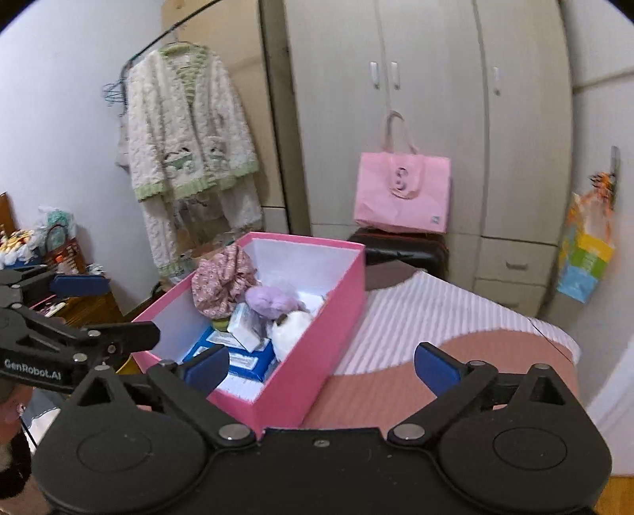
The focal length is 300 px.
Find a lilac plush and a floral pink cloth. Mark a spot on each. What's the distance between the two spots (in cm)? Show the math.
Lilac plush: pixel (274, 299), depth ≈ 35.8 cm
Floral pink cloth: pixel (224, 279), depth ≈ 38.6 cm
Difference in the image plane ≈ 7.7 cm
Depth difference = 38.6 - 35.8 = 2.8 cm
Total distance = √(difference in the image plane² + depth difference²) = √(7.7² + 2.8²) = 8.2 cm
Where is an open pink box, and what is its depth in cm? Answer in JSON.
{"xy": [317, 352], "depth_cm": 30.8}
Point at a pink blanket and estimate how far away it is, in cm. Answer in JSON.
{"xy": [388, 395], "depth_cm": 32.7}
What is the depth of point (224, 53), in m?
1.021
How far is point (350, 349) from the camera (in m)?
0.399
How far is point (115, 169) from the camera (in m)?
1.222
